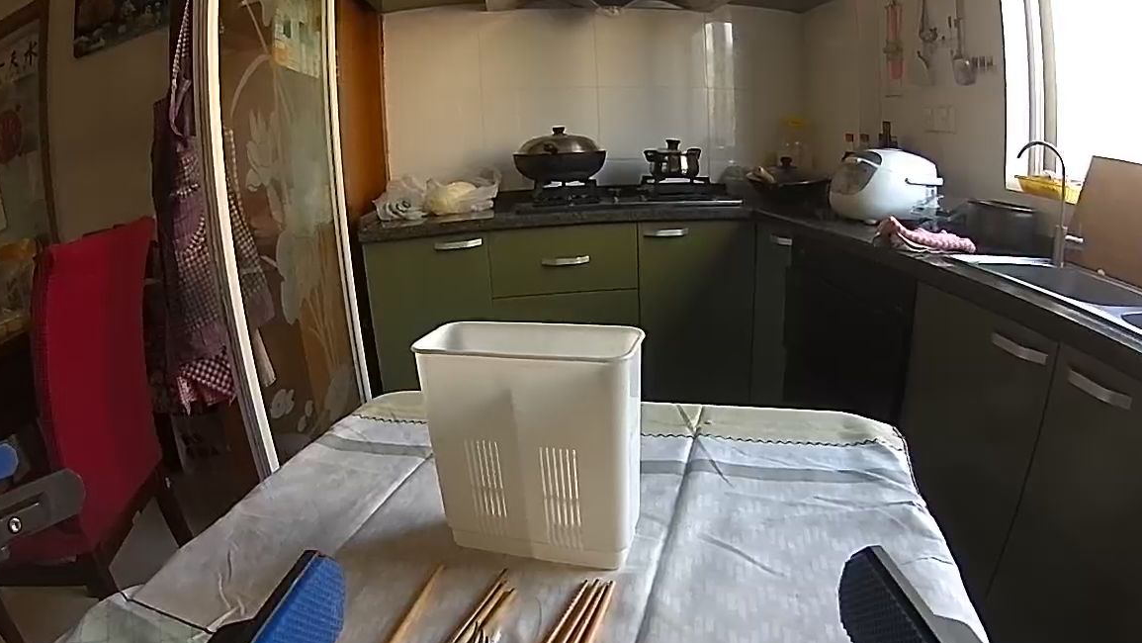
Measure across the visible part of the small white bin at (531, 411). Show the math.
Real span ≈ 16.2 cm
Opposite edges: (521, 554), (528, 322)
Span in pixels = √((528 − 521)² + (554 − 322)²) = 232 px
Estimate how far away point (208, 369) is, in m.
1.280
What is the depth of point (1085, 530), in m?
0.649
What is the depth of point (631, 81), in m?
2.160
